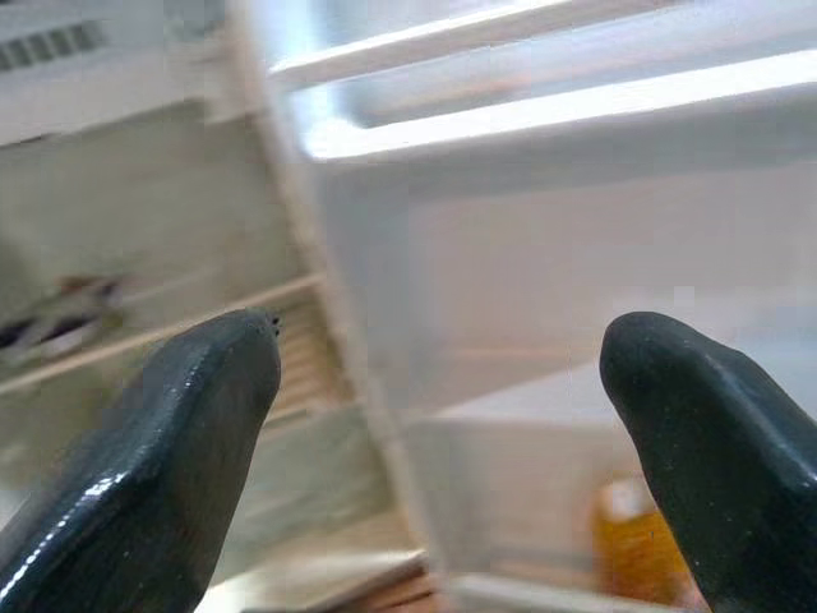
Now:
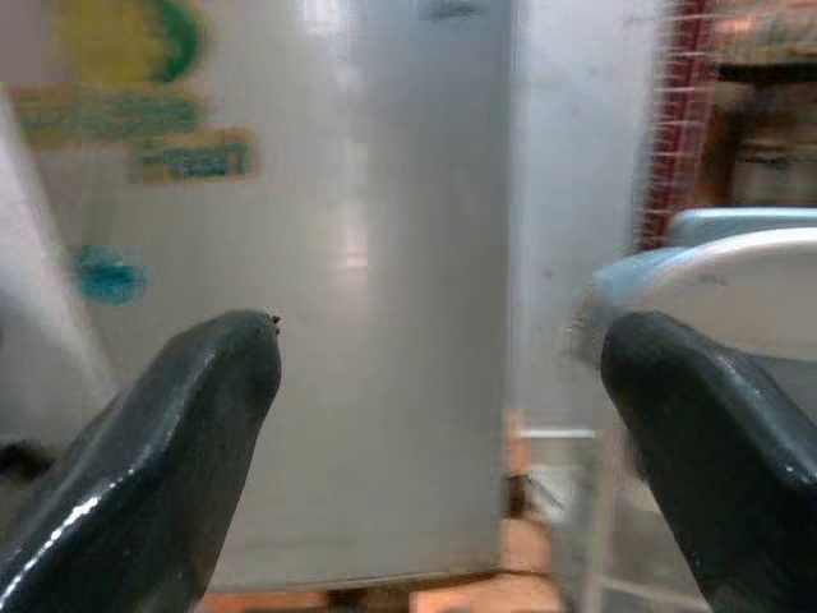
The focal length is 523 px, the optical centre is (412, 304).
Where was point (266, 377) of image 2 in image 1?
on the gripper
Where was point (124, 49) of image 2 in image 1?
out of view
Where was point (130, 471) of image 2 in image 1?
on the gripper
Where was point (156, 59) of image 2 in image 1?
out of view
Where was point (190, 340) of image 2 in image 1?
on the gripper
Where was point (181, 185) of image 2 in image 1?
out of view
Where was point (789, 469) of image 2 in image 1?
on the gripper
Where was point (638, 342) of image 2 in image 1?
on the gripper
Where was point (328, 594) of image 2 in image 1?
out of view
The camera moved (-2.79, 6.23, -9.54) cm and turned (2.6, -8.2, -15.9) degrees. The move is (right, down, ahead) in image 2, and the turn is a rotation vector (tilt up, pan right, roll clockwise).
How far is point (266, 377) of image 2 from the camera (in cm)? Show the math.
Same point in image 1: it moves with the camera, so can't triangulate
Estimated depth: about 9.4 cm
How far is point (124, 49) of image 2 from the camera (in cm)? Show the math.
Same point in image 1: out of view, so can't triangulate
Estimated depth: about 42.9 cm
